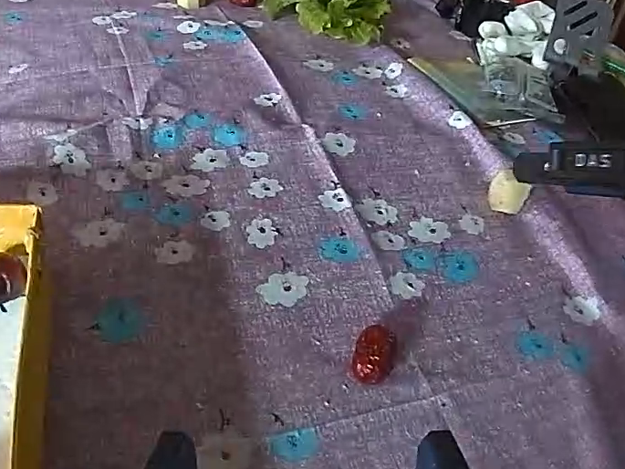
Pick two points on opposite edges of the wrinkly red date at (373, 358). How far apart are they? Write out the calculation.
Real span ~ 2.8 cm
Edges: (369, 383), (379, 324)
Span in the image = sqrt((379 - 369)**2 + (383 - 324)**2) = 60 px
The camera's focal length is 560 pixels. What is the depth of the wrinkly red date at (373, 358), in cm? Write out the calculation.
Distance from the camera = focal length * real span / span in the image = 560 * 2.8 / 60 = 26.1 cm
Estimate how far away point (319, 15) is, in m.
0.454
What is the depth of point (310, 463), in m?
0.229
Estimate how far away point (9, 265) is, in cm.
23.7
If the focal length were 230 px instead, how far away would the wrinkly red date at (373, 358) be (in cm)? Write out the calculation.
Distance from the camera = focal length * real span / span in the image = 230 * 2.8 / 60 = 10.7 cm
